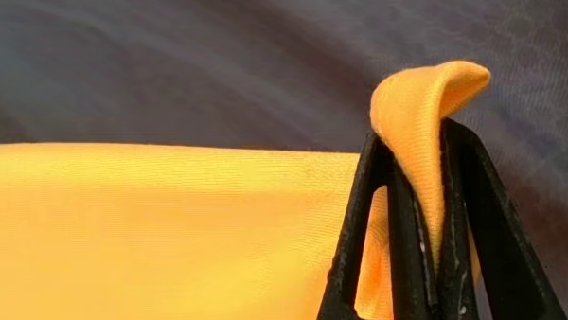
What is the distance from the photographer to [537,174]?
0.173 metres

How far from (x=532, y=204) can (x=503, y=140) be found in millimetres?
21

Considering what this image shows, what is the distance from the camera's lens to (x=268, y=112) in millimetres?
222

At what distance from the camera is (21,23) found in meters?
0.296

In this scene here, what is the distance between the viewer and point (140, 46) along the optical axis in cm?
25.4

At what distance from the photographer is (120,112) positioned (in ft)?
0.864

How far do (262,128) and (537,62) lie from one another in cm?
10.0

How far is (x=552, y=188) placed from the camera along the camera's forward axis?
17.1cm

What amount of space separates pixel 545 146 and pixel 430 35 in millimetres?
50

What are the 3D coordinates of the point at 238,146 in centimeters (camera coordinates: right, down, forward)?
(-1.6, -0.5, 23.1)

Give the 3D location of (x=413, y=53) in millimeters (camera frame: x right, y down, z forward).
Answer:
(41, -34, 190)

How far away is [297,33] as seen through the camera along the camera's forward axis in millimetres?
212

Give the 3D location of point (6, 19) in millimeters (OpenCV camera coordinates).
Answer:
(-129, -66, 303)

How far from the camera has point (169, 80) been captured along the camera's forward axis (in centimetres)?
24.7

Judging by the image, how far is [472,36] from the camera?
0.181m

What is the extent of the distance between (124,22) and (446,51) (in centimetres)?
13.7

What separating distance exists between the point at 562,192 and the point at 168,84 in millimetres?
154
